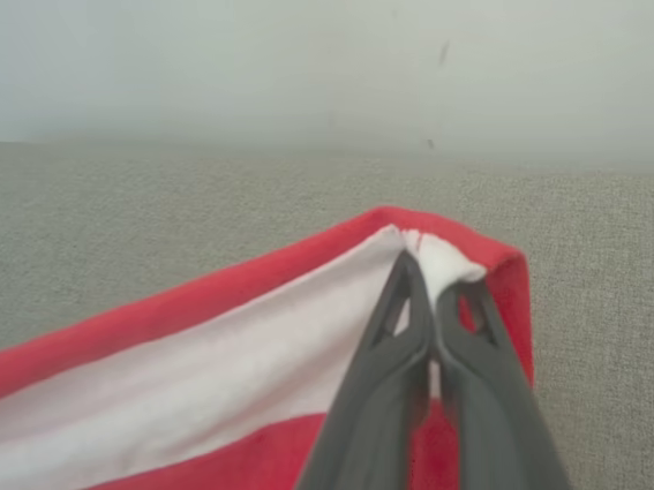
The point at column 519, row 211 sits 11.4 inches from the camera.
The point at column 419, row 105 sits 18.0 inches from the camera.
The point at column 361, row 180 sits 13.9 inches from the camera.
